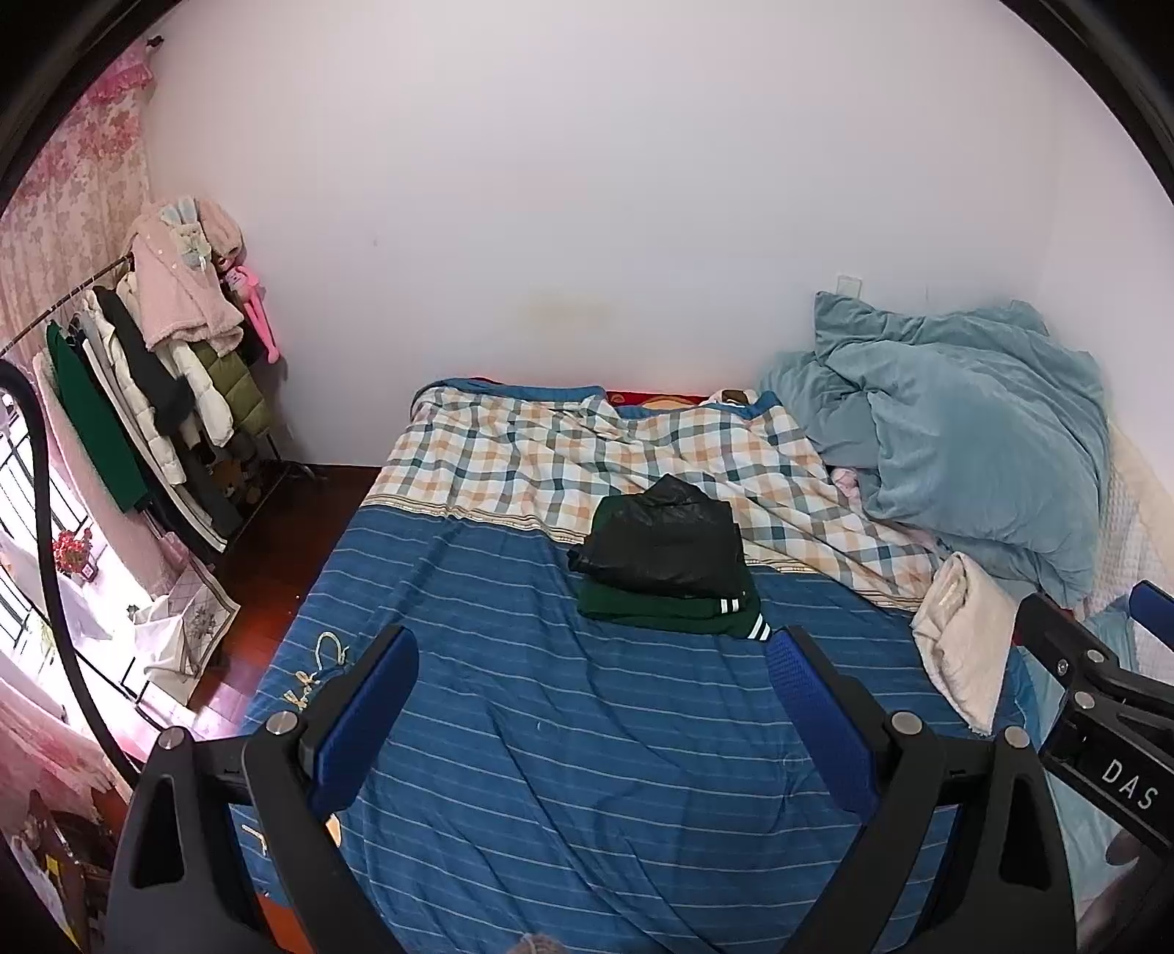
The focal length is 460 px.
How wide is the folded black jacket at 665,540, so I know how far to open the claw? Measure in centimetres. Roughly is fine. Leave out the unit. 28
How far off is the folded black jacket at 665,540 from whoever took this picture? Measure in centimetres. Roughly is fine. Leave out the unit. 80
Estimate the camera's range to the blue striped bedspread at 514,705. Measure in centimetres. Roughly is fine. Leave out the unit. 66
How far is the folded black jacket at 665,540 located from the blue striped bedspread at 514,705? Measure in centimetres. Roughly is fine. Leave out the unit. 39
